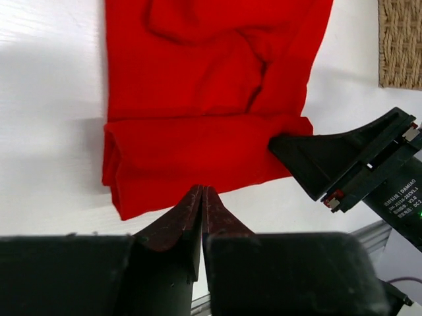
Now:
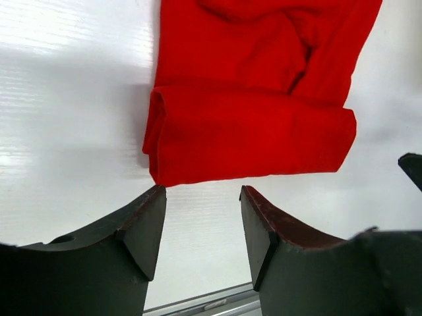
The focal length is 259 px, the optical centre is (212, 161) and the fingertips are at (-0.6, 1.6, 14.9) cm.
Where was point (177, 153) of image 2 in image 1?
[138, 185]
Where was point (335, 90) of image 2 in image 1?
[292, 100]
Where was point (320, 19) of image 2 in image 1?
[272, 35]
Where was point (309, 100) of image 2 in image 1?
[267, 113]
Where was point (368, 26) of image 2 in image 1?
[319, 38]
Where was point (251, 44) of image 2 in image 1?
[206, 64]
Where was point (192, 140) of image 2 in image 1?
[152, 171]
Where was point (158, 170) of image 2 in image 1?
[120, 204]
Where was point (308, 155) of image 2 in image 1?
[268, 165]
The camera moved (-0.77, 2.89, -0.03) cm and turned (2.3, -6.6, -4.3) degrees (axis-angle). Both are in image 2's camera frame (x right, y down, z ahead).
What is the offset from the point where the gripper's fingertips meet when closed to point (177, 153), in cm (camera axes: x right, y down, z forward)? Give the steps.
Match in image 1: (138, 185)
Lens distortion: small
Corrected for the turn = (138, 185) rotated by (-2.3, 6.6, 4.3) degrees = (167, 190)
Parallax in y = 190 - 153 = 37 px
Pixels from centre = 190 - 161 = 29 px
Depth = (focal length * move down - pixels from centre * move ahead) / parallax = (259 * 2.89 - 29 * (-0.03)) / 37 = (748.51 - (-0.87)) / 37 = 749.38 / 37 = 20.3 cm
Right of the camera = (x - centre x) * depth / focal length = (177 - 212) * 20.3 / 259 = -2.7 cm
Down from the camera = (y - centre y) * depth / focal length = (153 - 161) * 20.3 / 259 = -0.6 cm
Offset = (right, down, depth) - fingertips = (-2.7, -0.6, 20.3) - (-0.6, 1.6, 14.9) = (-2.1, -2.2, 5.4) cm
Between the fingers? no
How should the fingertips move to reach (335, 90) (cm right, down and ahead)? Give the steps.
Match in image 1: (292, 100)
Lens distortion: small
Corrected for the turn = (292, 100) rotated by (-2.3, 6.6, 4.3) degrees = (329, 116)
Parallax in y = 116 - 90 = 26 px
Pixels from centre = 116 - 161 = -45 px
Depth = (focal length * move down - pixels from centre * move ahead) / parallax = (259 * 2.89 - (-45) * (-0.03)) / 26 = (748.51 - 1.35) / 26 = 747.16 / 26 = 28.7 cm
Right of the camera ~ 13.8 cm
Down from the camera ~ -8.0 cm
Offset = (right, down, depth) - fingertips = (13.8, -8.0, 28.7) - (-0.6, 1.6, 14.9) = (14.4, -9.6, 13.8) cm
Between the fingers? no
